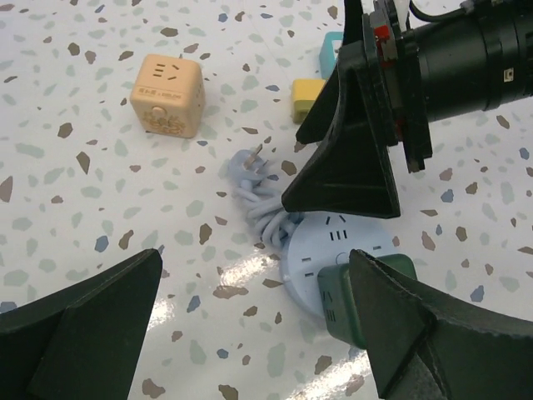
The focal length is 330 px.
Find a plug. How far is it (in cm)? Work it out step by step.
Position in the image: (246, 166)
Endpoints: (228, 172), (266, 163)
Apparent size = √((266 - 228)² + (172 - 163)²) = 39 px
Physical size ≈ 4.0 cm
Depth = focal length × physical size / apparent size = 330 × 4.0 / 39 = 33.8 cm
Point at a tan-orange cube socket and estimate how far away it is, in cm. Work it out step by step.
Position in the image: (167, 99)
Endpoints: (161, 134), (174, 57)
Apparent size = √((174 - 161)² + (134 - 57)²) = 78 px
Physical size ≈ 7.6 cm
Depth = focal length × physical size / apparent size = 330 × 7.6 / 78 = 32.2 cm
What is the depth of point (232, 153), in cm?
34.6
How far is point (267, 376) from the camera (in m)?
0.272
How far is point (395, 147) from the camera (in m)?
0.365
